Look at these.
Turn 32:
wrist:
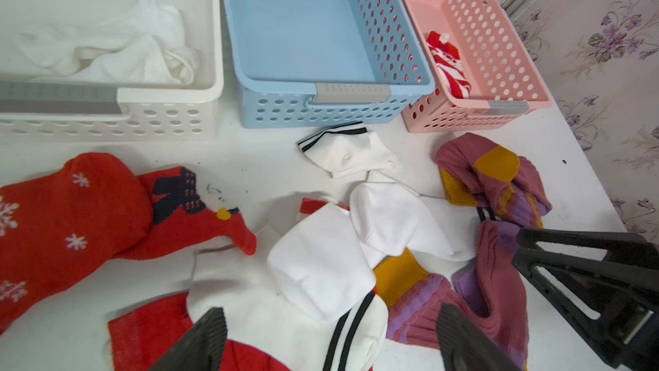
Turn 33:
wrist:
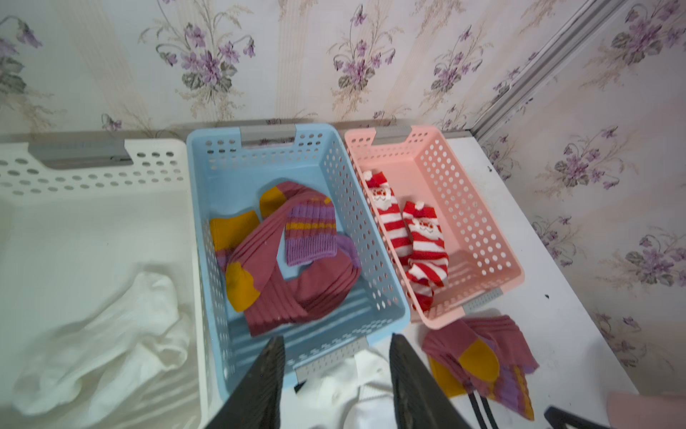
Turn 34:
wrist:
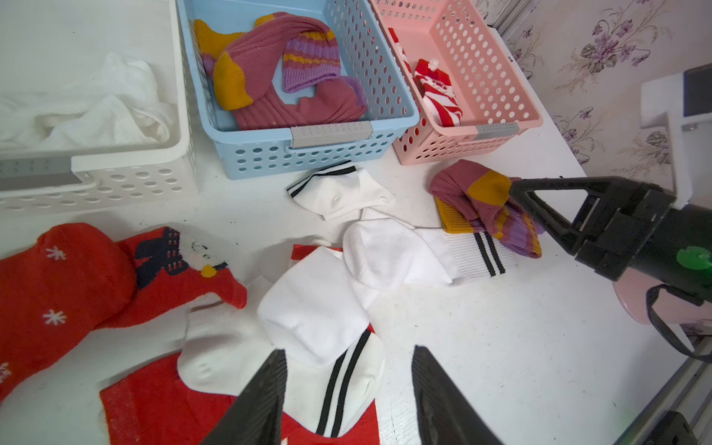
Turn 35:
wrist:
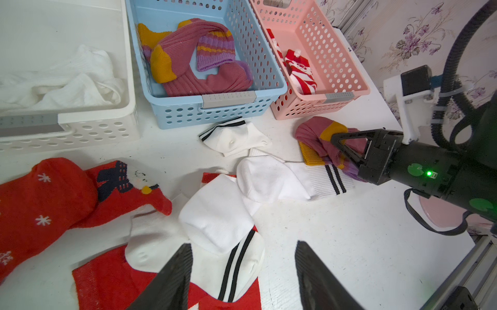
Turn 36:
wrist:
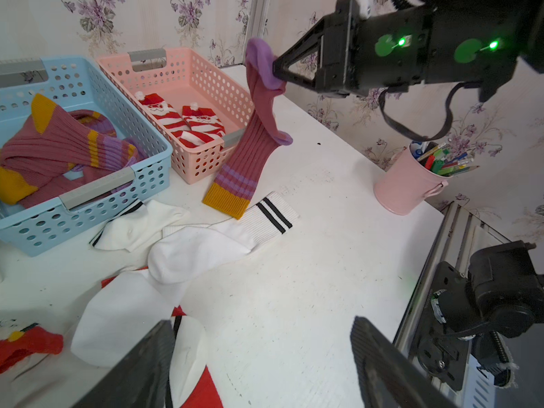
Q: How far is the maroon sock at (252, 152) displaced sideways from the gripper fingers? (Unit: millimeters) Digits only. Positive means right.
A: -17
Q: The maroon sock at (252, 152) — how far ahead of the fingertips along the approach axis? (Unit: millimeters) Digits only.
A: 297
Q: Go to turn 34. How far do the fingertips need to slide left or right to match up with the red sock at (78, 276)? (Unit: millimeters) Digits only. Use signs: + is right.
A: -197
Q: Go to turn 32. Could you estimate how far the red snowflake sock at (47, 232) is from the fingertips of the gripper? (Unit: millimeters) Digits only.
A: 208
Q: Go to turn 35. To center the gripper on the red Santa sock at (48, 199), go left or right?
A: left
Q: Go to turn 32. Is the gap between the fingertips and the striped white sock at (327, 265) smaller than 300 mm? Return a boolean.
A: True
